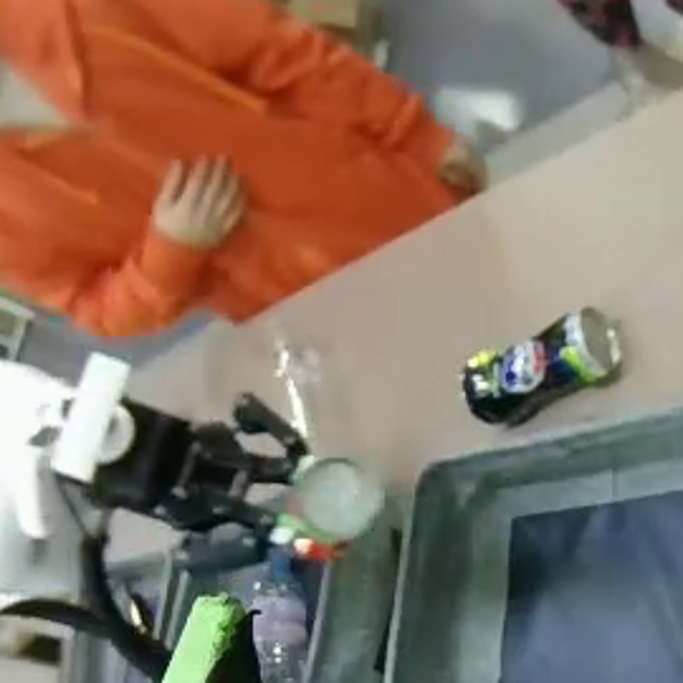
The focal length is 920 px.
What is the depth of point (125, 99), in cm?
100.6
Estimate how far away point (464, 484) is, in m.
0.738
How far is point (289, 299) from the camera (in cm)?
116.6
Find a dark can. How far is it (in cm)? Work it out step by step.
Location: (512, 383)
Endpoints: (467, 402), (618, 337)
Size in pixels = √((618 - 467)² + (402 - 337)²) = 164 px
True size ≈ 13.6 cm
Depth = focal length × true size / size in pixels = 920 × 13.6 / 164 = 76.3 cm
